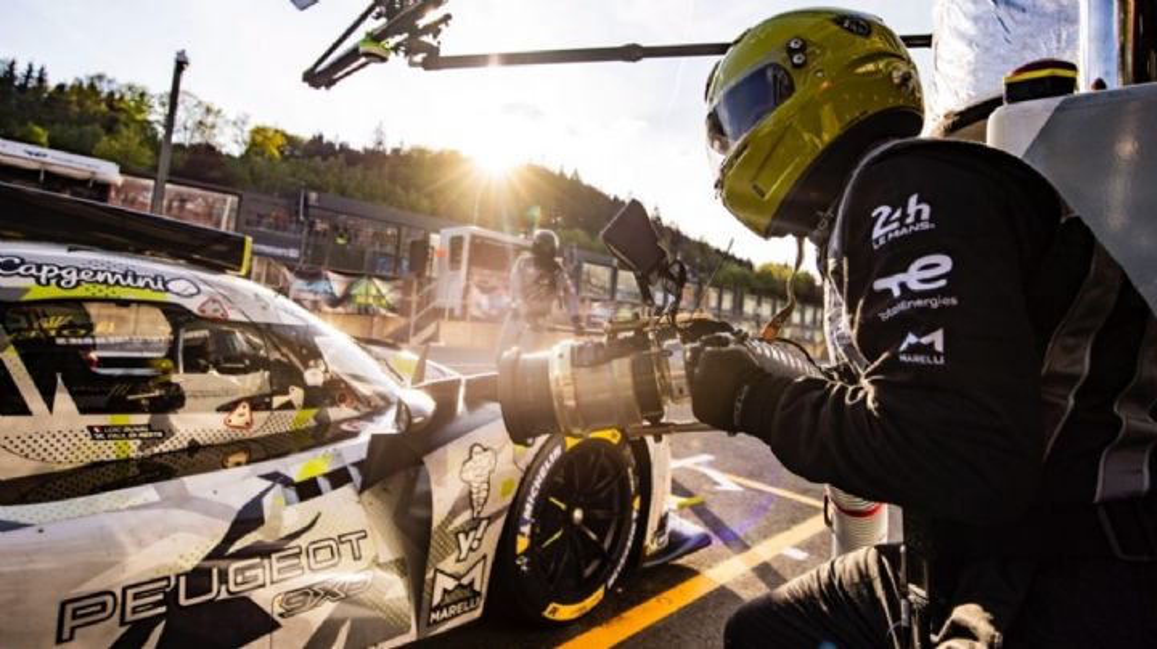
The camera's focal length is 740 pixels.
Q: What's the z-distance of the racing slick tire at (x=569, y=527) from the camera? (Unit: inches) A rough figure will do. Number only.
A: 95
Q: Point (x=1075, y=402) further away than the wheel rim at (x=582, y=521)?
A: nope
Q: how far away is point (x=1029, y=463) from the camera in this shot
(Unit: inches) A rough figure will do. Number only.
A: 42
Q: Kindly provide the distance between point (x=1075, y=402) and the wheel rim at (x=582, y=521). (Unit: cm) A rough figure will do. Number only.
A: 158
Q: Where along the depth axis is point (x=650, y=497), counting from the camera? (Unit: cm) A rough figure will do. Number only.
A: 260
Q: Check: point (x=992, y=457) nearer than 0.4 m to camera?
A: nope
